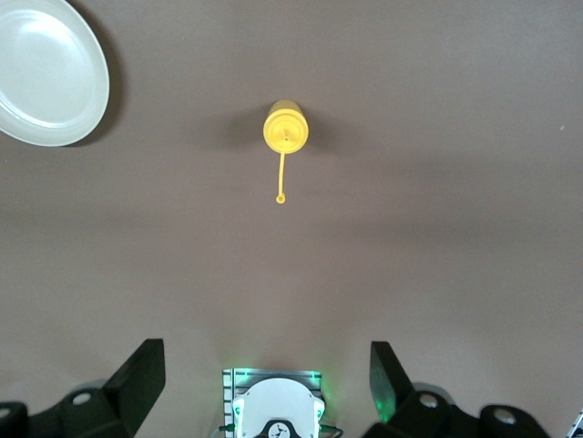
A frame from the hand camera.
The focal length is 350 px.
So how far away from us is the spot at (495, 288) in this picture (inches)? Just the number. 24.8
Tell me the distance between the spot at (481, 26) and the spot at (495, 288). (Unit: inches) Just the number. 16.9
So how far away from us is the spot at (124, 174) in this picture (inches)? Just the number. 21.1
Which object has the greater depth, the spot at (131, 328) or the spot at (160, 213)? spot at (131, 328)
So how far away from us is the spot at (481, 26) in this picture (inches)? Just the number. 18.2
